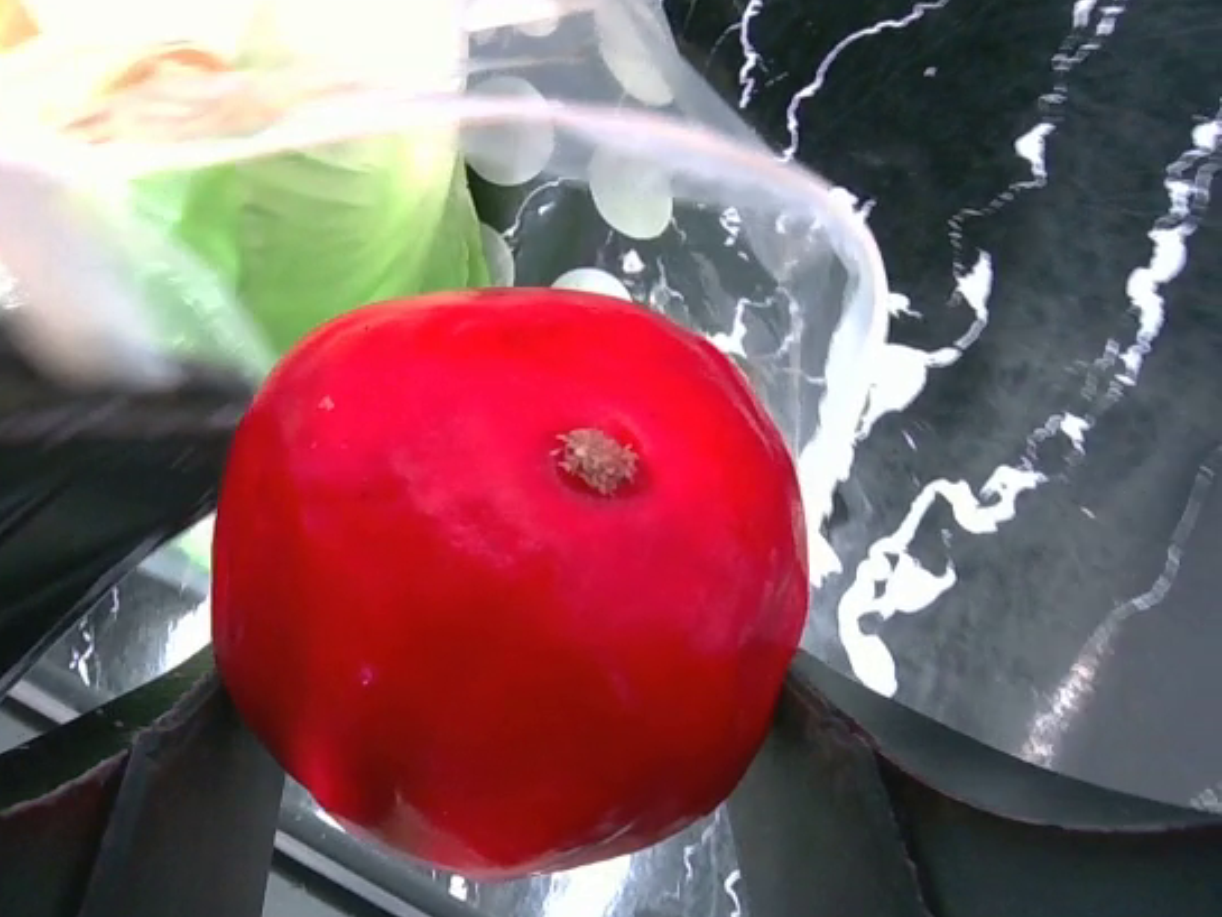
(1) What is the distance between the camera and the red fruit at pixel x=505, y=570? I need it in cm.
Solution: 8.2 cm
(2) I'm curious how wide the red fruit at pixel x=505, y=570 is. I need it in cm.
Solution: 6.8 cm
